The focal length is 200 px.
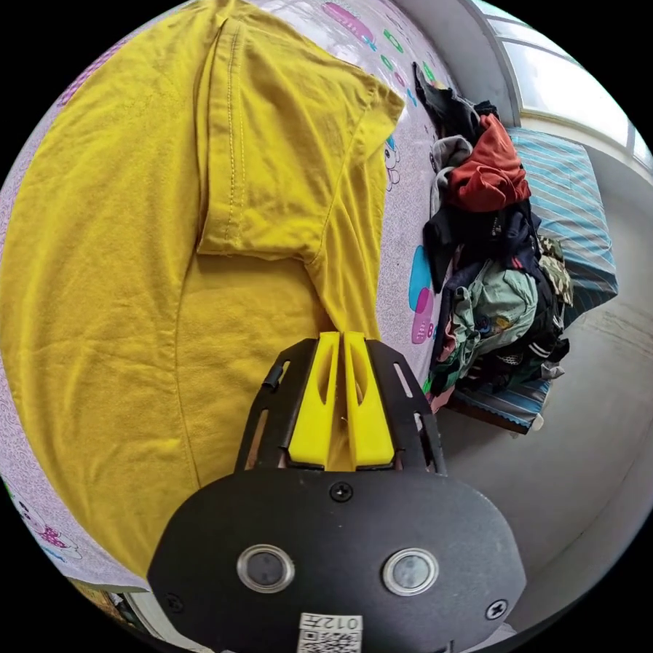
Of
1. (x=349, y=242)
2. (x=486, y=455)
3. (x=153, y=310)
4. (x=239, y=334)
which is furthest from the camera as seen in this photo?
(x=486, y=455)

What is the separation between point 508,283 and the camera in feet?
1.543

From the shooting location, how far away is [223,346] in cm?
11.6

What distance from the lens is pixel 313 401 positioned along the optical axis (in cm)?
7.9

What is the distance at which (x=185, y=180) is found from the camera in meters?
0.077

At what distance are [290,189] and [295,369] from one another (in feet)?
0.375

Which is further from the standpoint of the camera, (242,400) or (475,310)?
(475,310)

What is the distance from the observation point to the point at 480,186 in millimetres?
260

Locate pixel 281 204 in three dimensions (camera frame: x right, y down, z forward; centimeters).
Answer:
(-2.9, -7.8, 11.7)

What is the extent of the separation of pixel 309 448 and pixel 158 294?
0.331ft

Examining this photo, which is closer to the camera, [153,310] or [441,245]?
[153,310]

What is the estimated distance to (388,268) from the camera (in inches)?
9.79

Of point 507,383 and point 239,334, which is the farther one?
point 507,383

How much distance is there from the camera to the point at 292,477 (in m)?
0.048

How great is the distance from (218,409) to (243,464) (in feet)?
0.252

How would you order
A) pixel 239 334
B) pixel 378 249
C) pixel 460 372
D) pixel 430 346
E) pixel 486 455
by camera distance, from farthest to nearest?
pixel 486 455 → pixel 460 372 → pixel 430 346 → pixel 378 249 → pixel 239 334

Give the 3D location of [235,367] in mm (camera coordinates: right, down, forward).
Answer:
(-60, 26, 125)

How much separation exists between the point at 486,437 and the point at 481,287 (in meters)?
1.472

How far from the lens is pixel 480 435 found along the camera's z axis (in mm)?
1217

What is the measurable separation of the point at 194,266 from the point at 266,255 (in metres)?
0.044

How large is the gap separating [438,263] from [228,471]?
467 mm

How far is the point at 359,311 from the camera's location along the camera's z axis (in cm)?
19.4

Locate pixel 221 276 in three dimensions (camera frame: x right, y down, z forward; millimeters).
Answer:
(-60, -29, 108)
